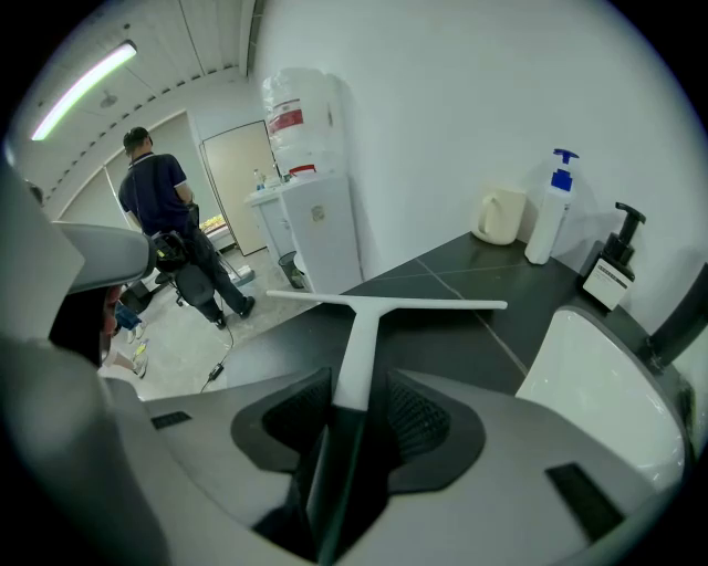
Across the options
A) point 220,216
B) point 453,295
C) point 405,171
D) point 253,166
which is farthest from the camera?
point 220,216

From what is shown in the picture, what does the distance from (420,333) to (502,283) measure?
0.438 ft

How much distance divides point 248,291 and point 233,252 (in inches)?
58.88

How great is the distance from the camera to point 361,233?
77.8 cm

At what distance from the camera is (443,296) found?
0.166m

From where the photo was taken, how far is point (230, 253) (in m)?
2.540

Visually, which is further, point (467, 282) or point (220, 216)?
point (220, 216)

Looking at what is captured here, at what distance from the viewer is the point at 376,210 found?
1.930 ft

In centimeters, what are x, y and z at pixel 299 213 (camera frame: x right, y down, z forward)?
(-23.0, -29.3, 61.7)

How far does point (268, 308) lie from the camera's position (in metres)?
1.406

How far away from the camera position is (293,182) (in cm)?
58.4

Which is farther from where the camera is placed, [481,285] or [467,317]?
[481,285]

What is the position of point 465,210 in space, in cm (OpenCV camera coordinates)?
(24.0, -16.8, 31.0)

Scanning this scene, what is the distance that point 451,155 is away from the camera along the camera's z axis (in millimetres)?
271

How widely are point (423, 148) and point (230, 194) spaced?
270.4cm

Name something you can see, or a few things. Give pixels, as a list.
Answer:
- pump bottle (550, 216)

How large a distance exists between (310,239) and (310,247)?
1.46 inches

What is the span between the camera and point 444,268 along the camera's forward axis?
0.202 m
